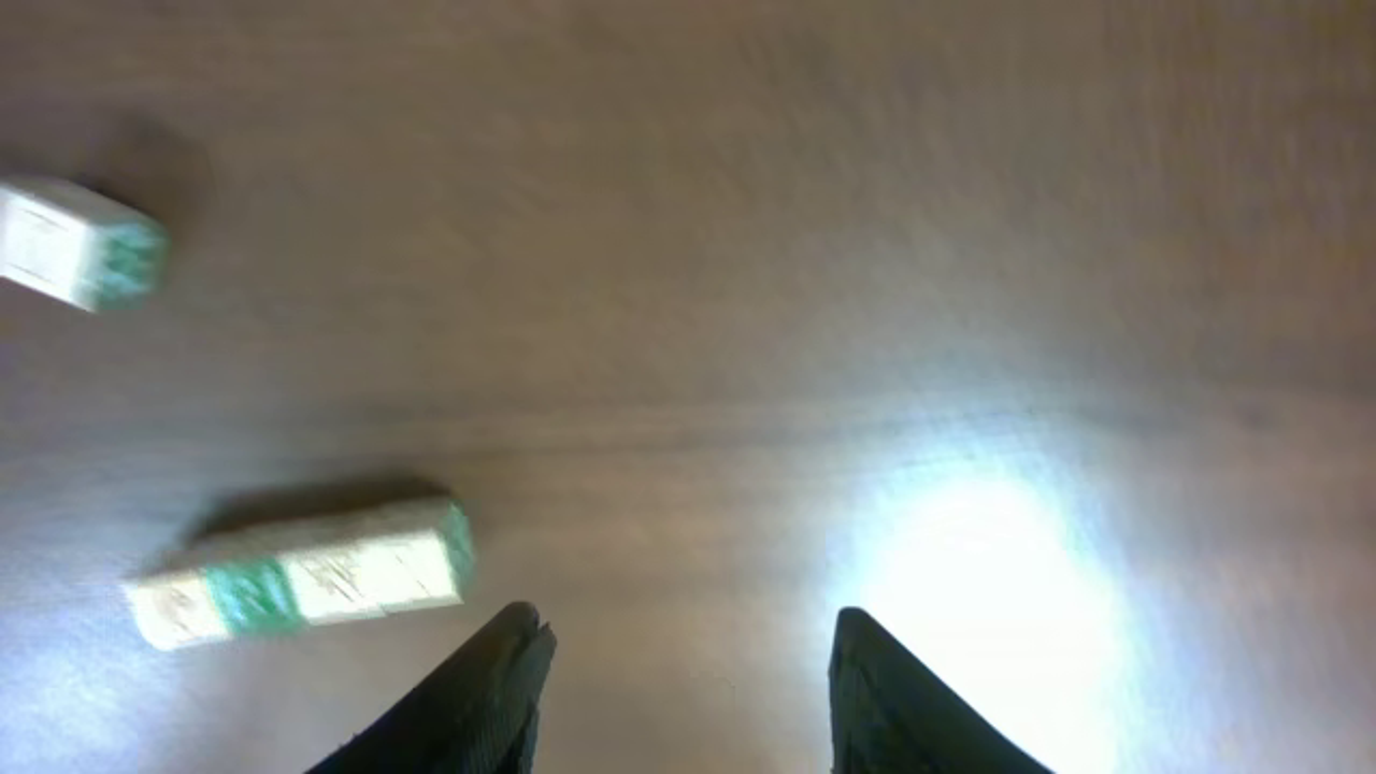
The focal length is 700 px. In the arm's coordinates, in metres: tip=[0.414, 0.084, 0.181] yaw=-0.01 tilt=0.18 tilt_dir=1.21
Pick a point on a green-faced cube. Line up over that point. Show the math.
Green-faced cube: at (82, 246)
Where the gripper would land: (654, 352)
Error right in the picture ≈ -0.187 m
Error up in the picture ≈ 0.043 m
Picture right, in the arm's axes = (cos(yaw), sin(yaw)) = (cos(-0.01), sin(-0.01)) = (1.000, -0.010)
Picture up, in the arm's axes = (-sin(yaw), cos(yaw)) = (0.010, 1.000)
Move = error right × picture right + error up × picture up = -0.187 × (1.000, -0.010) + 0.043 × (0.010, 1.000) = (-0.187, 0.045) m
New position = tip + move = (0.414, 0.084) + (-0.187, 0.045) = (0.227, 0.129) m
Length of the move = √((-0.187)² + 0.045²) = 0.192 m
Already lined up (within 0.02 m)? 0.192 ≥ 0.02, so no
